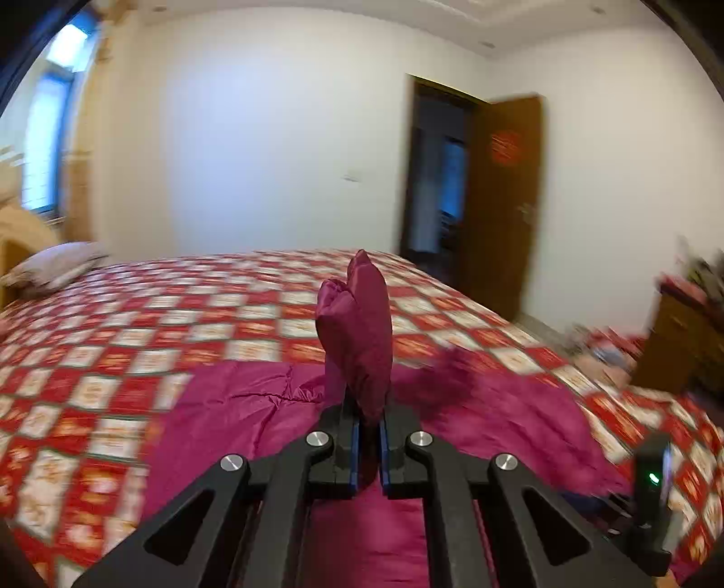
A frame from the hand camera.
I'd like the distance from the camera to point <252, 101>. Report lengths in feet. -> 4.9
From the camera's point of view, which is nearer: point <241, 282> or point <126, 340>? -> point <126, 340>
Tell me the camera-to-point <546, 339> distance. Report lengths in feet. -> 5.9
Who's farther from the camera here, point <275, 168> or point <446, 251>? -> point <446, 251>
